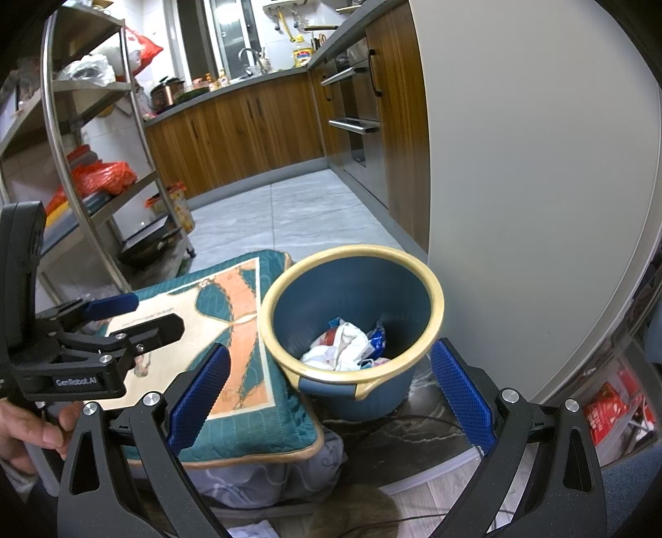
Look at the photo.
**Question:** Depth estimate for pixel <408, 206>, please. Report lengths in cm. No need to be exact. Write numbers in words.
**Answer:** sixty-seven centimetres

**Question:** What depth does the camera see pixel <137, 258> at in cm? No need to be exact. Write numbers in words.
**Answer:** eighty-four centimetres

**Question:** Work out how far pixel <216, 436> is from the camera's viewpoint. Report lengths in cm. No need to be exact. Write numbers in words.
**Answer:** twenty-four centimetres

**Question:** Using depth, how far is pixel <391, 227> from pixel <137, 258> in cm? No need to be exact. Write numbers in words.
**Answer:** one hundred four centimetres

**Question:** If you measured straight from pixel <426, 137> to pixel <456, 155> with a ruler, what would you get in cm? No need to be exact. Write numbers in words.
**Answer:** twenty-seven centimetres

